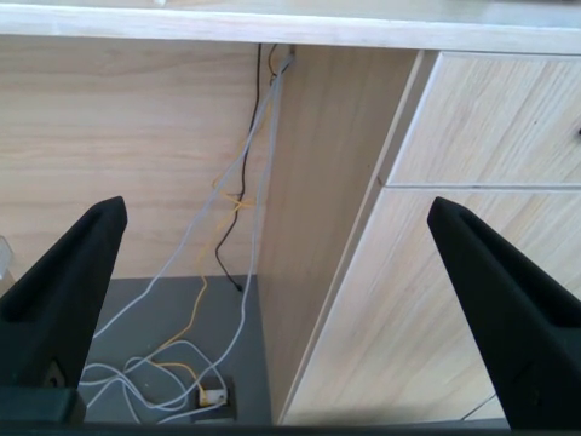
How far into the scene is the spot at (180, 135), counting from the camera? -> Around 87.6 cm
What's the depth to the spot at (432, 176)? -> Around 37.4 cm
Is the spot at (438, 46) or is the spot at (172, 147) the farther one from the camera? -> The spot at (172, 147)
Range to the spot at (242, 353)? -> Around 108.4 cm
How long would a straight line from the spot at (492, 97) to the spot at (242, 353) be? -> Around 93.0 cm
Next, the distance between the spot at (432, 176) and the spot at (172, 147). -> Around 65.8 cm
